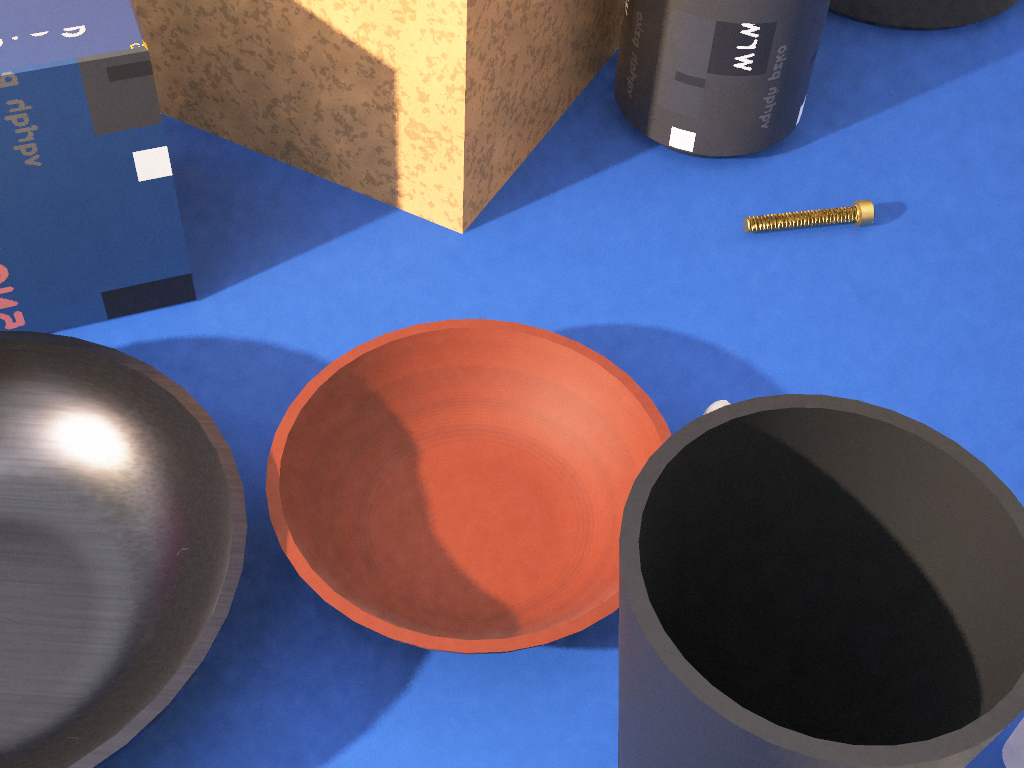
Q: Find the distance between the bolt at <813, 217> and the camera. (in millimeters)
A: 399 mm
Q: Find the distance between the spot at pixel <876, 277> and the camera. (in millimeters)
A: 392 mm
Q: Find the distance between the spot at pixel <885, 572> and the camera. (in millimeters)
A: 243 mm
